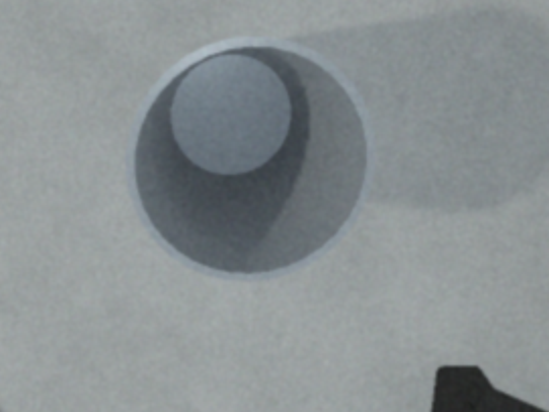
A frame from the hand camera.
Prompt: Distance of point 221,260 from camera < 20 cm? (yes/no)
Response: No.

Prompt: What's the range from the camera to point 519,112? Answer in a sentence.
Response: The estimated depth of point 519,112 from the camera is 36.5 cm.

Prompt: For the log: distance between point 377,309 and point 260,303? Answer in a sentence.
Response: From point 377,309 to point 260,303 it is 5.6 cm.

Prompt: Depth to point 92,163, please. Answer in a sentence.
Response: From the viewpoint of this photo, point 92,163 is 34.6 cm away.

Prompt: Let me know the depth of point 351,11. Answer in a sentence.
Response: From the viewpoint of this photo, point 351,11 is 34.2 cm away.

